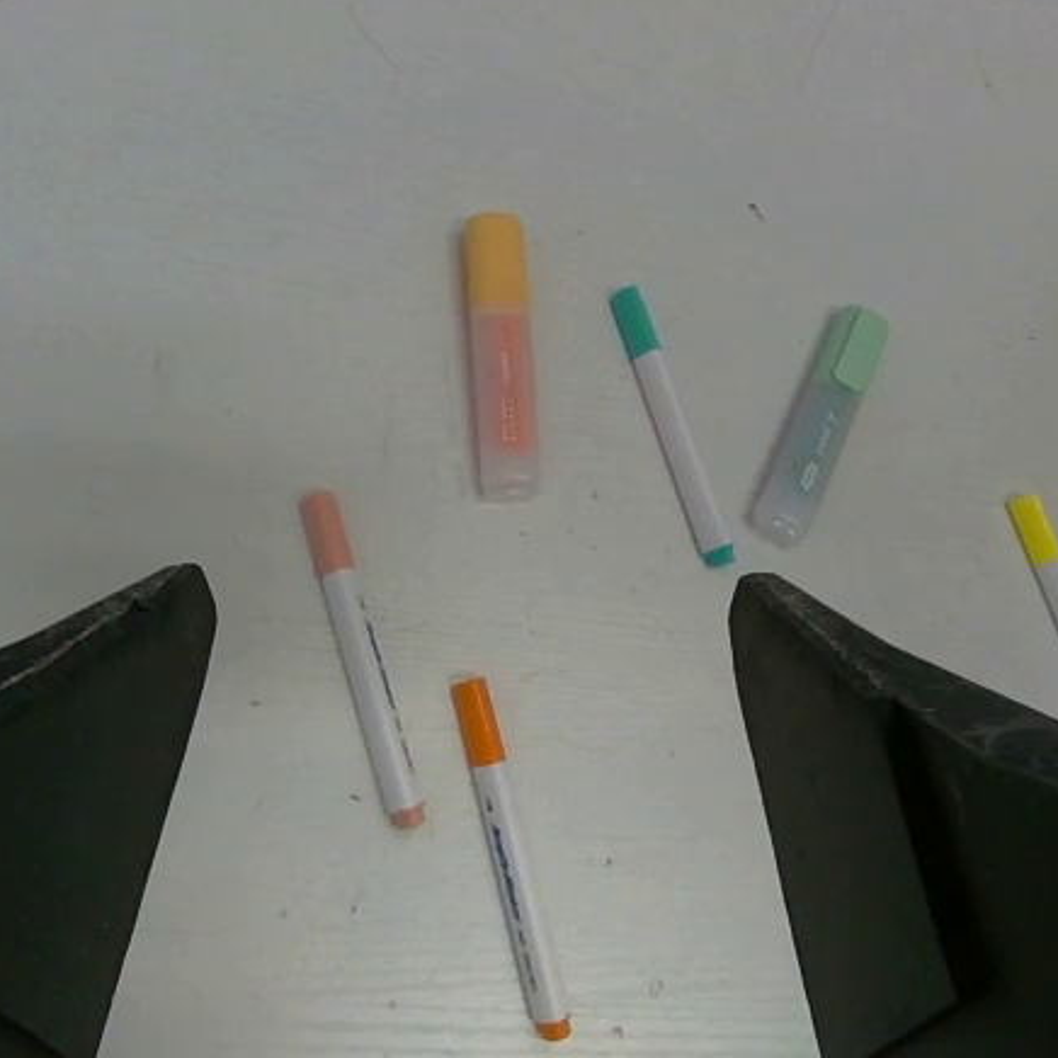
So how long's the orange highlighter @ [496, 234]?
4.6 inches
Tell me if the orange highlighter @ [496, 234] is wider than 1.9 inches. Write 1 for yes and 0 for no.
0
